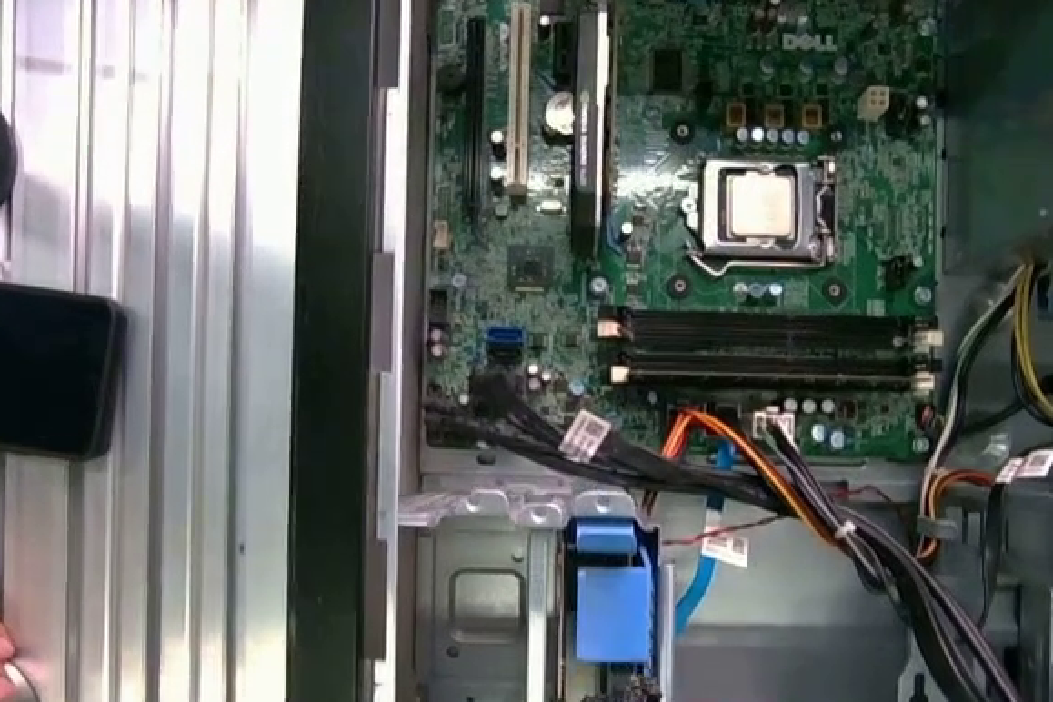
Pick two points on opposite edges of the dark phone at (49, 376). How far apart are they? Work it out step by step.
Actual size ≈ 7.8 cm
Edge pixels: (40, 453), (60, 292)
Size in pixels = √((60 - 40)² + (453 - 292)²) = 162 px
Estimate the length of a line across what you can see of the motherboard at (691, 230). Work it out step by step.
Actual size ≈ 24.4 cm
Edge pixels: (430, 230), (937, 230)
Size in pixels = 937 - 430 = 507 px
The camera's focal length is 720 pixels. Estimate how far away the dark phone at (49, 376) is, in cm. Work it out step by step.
Distance = focal length × actual size / size in pixels = 720 × 7.8 / 162 = 34.7 cm
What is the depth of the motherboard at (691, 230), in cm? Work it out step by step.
Distance = focal length × actual size / size in pixels = 720 × 24.4 / 507 = 34.7 cm
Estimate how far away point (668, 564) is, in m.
0.214
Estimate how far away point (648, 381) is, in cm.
33.2
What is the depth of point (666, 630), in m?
0.213
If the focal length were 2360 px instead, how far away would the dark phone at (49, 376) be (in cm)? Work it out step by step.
Distance = focal length × actual size / size in pixels = 2360 × 7.8 / 162 = 113.6 cm
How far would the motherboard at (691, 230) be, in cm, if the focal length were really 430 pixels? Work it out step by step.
Distance = focal length × actual size / size in pixels = 430 × 24.4 / 507 = 20.7 cm
